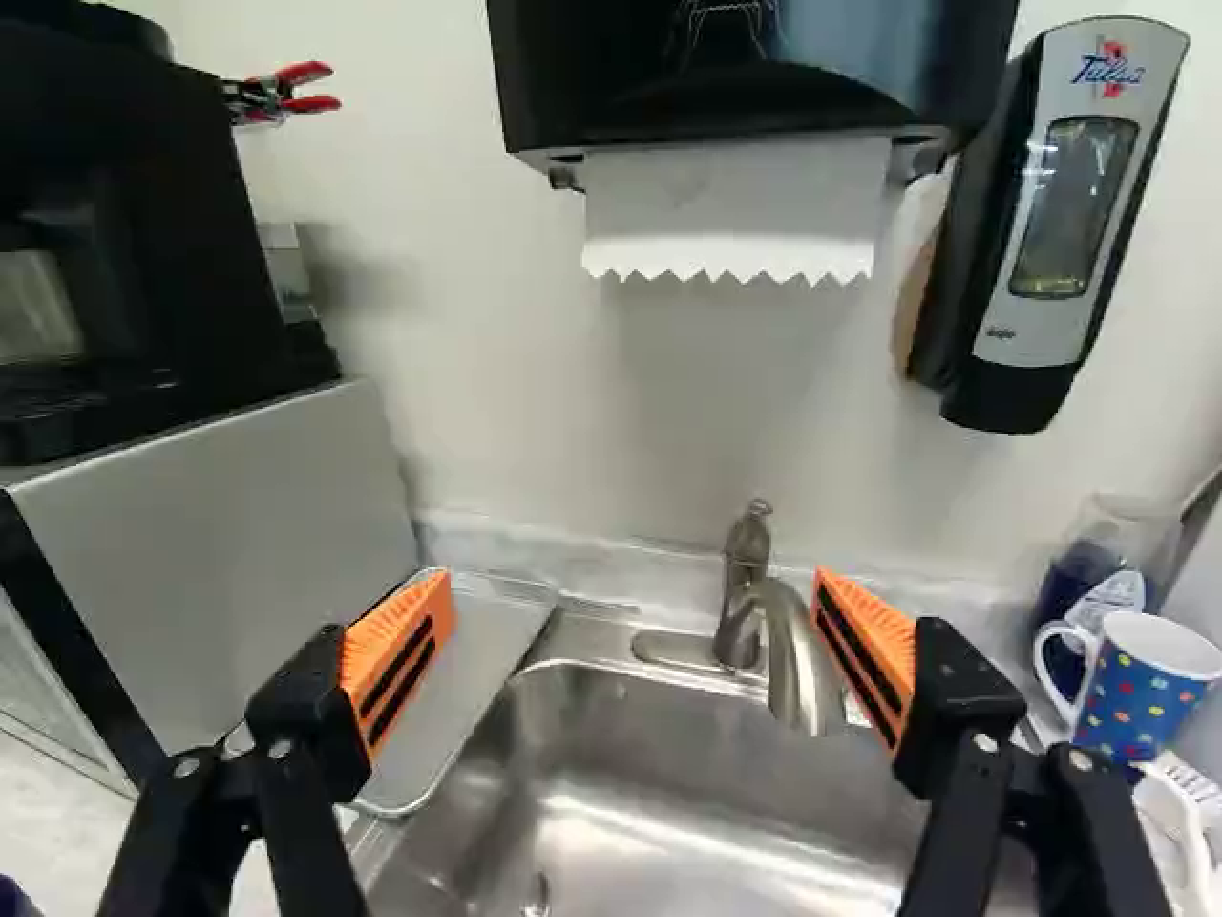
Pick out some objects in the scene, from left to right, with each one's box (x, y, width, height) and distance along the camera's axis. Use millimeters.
red clamp: [223, 61, 119, 65], 426 mm
stainless steel sink: [355, 611, 571, 306], 601 mm
black paper towel dispenser: [487, 0, 531, 183], 268 mm
white paper towel: [580, 138, 310, 149], 296 mm
metal faucet: [712, 501, 132, 235], 301 mm
black paper towel dispenser: [907, 17, 283, 417], 331 mm
blue soap bottle: [1031, 495, 151, 200], 447 mm

